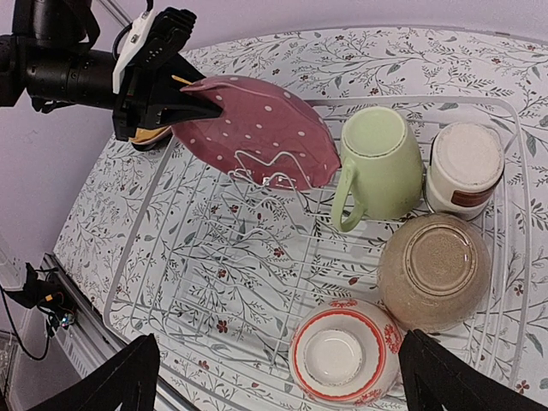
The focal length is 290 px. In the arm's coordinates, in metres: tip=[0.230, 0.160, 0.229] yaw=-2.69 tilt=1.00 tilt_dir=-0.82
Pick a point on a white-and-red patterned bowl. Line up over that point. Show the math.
White-and-red patterned bowl: pixel (345, 344)
Going straight down, the gripper lands at: (352, 346)
Gap right in the image ≈ -0.006 m
Gap up in the image ≈ 0.002 m
Image right, in the arm's axes = (cos(yaw), sin(yaw)) = (cos(-2.69), sin(-2.69)) = (-0.900, -0.436)
Image up, in the arm's axes = (-sin(yaw), cos(yaw)) = (0.436, -0.900)
Move = gap right × image right + gap up × image up = -0.006 × (-0.900, -0.436) + 0.002 × (0.436, -0.900) = (0.006, 0.001) m
Target = tip + move = (0.230, 0.160) + (0.006, 0.001) = (0.236, 0.161) m
Length of the move = √(0.006² + 0.001²) = 0.006 m
Lined up before the move (within 0.02 m)? 0.006 < 0.02, so yes
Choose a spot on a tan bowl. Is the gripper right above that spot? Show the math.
Tan bowl: pixel (434, 265)
Going straight down, the gripper lands at: (352, 346)
Gap right in the image ≈ 0.072 m
Gap up in the image ≈ 0.053 m
Image right, in the arm's axes = (cos(yaw), sin(yaw)) = (cos(-2.69), sin(-2.69)) = (-0.900, -0.436)
Image up, in the arm's axes = (-sin(yaw), cos(yaw)) = (0.436, -0.900)
Move = gap right × image right + gap up × image up = 0.072 × (-0.900, -0.436) + 0.053 × (0.436, -0.900) = (-0.042, -0.079) m
Target = tip + move = (0.230, 0.160) + (-0.042, -0.079) = (0.188, 0.081) m
Length of the move = √((-0.042)² + (-0.079)²) = 0.089 m
Lined up (within 0.02 m)? 0.089 ≥ 0.02, so no
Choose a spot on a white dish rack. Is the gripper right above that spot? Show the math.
White dish rack: pixel (241, 257)
Going straight down, the gripper lands at: (352, 346)
Gap right in the image ≈ -0.155 m
Gap up in the image ≈ 0.123 m
Image right, in the arm's axes = (cos(yaw), sin(yaw)) = (cos(-2.69), sin(-2.69)) = (-0.900, -0.436)
Image up, in the arm's axes = (-sin(yaw), cos(yaw)) = (0.436, -0.900)
Move = gap right × image right + gap up × image up = -0.155 × (-0.900, -0.436) + 0.123 × (0.436, -0.900) = (0.193, -0.043) m
Target = tip + move = (0.230, 0.160) + (0.193, -0.043) = (0.423, 0.117) m
Length of the move = √(0.193² + (-0.043)²) = 0.198 m
Lined up (within 0.02 m)? 0.198 ≥ 0.02, so no
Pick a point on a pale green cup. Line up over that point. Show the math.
Pale green cup: pixel (381, 175)
Going straight down, the gripper lands at: (352, 346)
Gap right in the image ≈ 0.044 m
Gap up in the image ≈ 0.130 m
Image right, in the arm's axes = (cos(yaw), sin(yaw)) = (cos(-2.69), sin(-2.69)) = (-0.900, -0.436)
Image up, in the arm's axes = (-sin(yaw), cos(yaw)) = (0.436, -0.900)
Move = gap right × image right + gap up × image up = 0.044 × (-0.900, -0.436) + 0.130 × (0.436, -0.900) = (0.017, -0.136) m
Target = tip + move = (0.230, 0.160) + (0.017, -0.136) = (0.247, 0.024) m
Length of the move = √(0.017² + (-0.136)²) = 0.137 m
Lined up before the move (within 0.02 m)? 0.137 ≥ 0.02, so no
